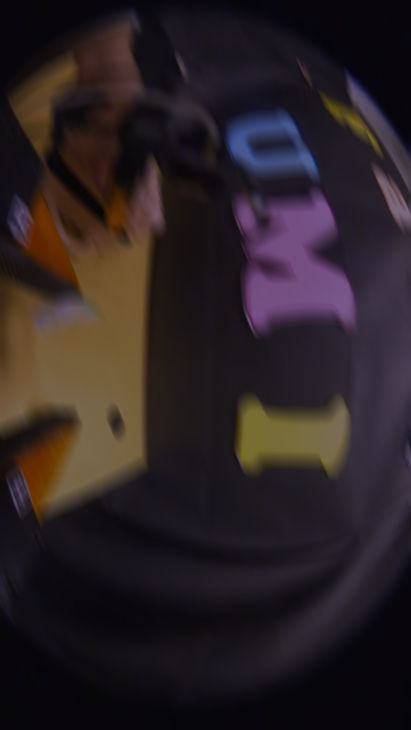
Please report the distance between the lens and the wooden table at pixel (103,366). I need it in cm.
roughly 46.2 centimetres
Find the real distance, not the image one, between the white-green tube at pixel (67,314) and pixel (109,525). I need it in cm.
roughly 67.3 centimetres
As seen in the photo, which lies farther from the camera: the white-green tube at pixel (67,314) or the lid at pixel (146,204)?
the lid
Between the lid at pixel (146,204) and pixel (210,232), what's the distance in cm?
roughly 27.2 centimetres
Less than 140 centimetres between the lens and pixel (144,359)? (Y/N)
Y
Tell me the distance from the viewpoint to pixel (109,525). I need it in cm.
roughly 56.2 centimetres
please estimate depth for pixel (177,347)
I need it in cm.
roughly 59.5 centimetres
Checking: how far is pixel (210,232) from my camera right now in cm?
roughly 55.9 centimetres
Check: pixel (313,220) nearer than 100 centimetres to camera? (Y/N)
Y
